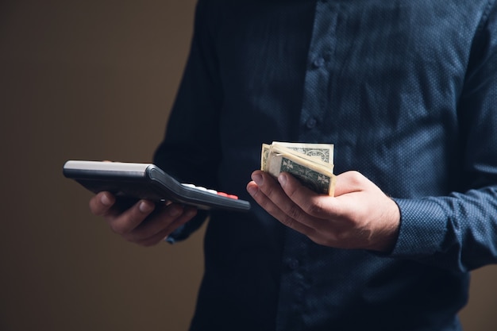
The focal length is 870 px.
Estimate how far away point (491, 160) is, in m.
0.97
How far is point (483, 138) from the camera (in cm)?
97.4
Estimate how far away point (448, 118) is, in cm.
101.3
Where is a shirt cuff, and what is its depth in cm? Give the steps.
Pixel: (420, 229)
Edge pixels: (413, 257), (427, 198)
Size in pixels = √((427 - 413)² + (257 - 198)²) = 61 px
Real size ≈ 6.4 cm
Depth = focal length × real size / size in pixels = 870 × 6.4 / 61 = 91.3 cm
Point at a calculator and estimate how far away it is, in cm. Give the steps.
Pixel: (147, 185)
Edge pixels: (63, 167), (248, 205)
Size in pixels = √((248 - 63)² + (205 - 167)²) = 189 px
Real size ≈ 20.2 cm
Depth = focal length × real size / size in pixels = 870 × 20.2 / 189 = 93.0 cm
